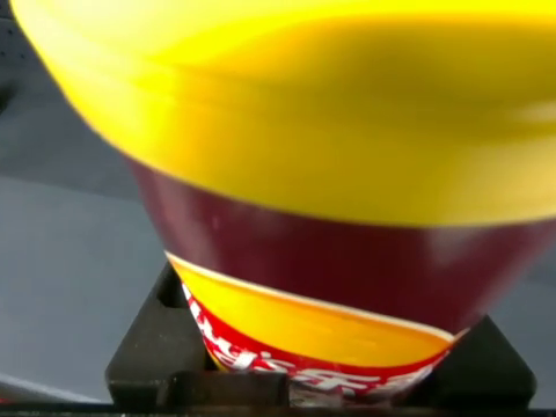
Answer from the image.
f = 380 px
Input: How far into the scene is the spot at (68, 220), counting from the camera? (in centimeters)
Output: The spot at (68, 220) sits about 27.7 cm away.
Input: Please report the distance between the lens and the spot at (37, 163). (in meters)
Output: Approximately 0.317 m.
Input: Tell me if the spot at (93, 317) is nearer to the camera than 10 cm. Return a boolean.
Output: false
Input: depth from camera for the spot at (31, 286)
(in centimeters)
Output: I'd estimate 23.8 cm.
